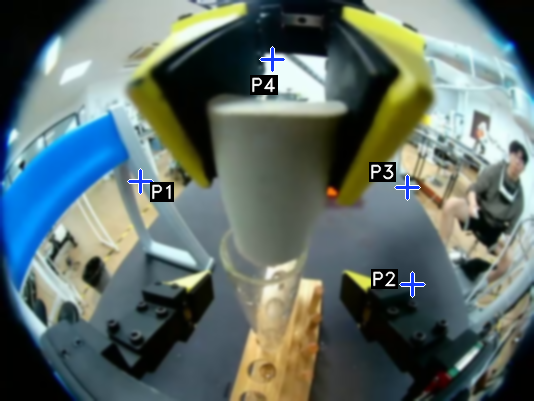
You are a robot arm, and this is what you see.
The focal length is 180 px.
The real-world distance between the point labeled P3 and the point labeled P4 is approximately 474.9 centimetres.
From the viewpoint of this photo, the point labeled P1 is 16.5 centimetres away.
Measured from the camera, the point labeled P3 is 44.6 centimetres away.
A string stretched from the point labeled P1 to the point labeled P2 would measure 42.4 centimetres.
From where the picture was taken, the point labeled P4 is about 333.2 centimetres away.
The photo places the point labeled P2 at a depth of 21.0 centimetres.
